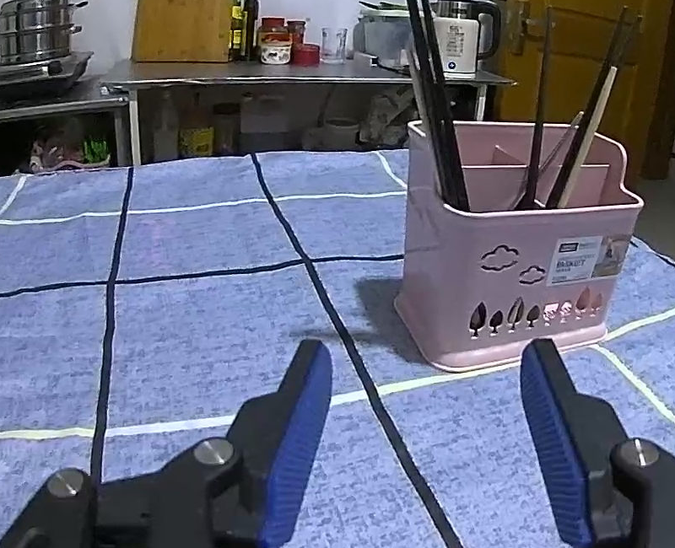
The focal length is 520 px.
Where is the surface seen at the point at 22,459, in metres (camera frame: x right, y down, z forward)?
(-0.177, 0.105, 0.237)

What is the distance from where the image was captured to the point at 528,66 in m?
1.513

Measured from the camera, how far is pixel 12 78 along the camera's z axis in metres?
1.060

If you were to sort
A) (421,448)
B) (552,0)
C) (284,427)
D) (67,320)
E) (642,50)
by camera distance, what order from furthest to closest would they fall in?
1. (642,50)
2. (552,0)
3. (67,320)
4. (421,448)
5. (284,427)

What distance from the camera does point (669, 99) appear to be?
9.028ft

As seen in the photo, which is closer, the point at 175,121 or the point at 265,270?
the point at 265,270

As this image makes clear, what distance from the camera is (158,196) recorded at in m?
0.555

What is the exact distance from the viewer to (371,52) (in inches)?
62.88

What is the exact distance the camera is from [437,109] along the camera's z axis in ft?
0.866

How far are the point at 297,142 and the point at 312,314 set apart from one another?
4.662ft

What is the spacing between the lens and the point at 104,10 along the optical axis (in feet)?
4.605

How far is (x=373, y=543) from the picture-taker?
215 millimetres

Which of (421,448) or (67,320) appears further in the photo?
(67,320)

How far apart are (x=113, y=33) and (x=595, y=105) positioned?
64.12 inches

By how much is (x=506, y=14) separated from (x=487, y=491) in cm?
158.2

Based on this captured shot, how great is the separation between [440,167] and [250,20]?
1.471 m

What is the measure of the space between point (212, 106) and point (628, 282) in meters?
1.416

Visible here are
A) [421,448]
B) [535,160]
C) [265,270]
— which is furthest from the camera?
[265,270]

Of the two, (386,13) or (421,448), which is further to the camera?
(386,13)

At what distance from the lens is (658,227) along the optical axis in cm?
225.9

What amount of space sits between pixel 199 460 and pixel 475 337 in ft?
0.868

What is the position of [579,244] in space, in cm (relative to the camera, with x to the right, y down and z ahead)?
(15.0, -1.6, 29.9)

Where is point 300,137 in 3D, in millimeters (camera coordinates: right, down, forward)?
(-130, -454, 1713)
